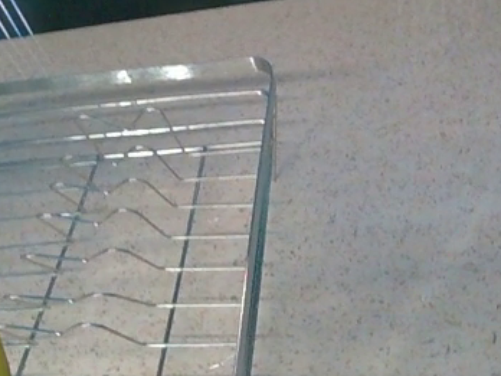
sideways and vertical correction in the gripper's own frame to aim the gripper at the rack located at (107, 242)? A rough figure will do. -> Left 155 mm; down 227 mm.
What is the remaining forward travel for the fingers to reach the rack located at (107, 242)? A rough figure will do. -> Approx. 344 mm.
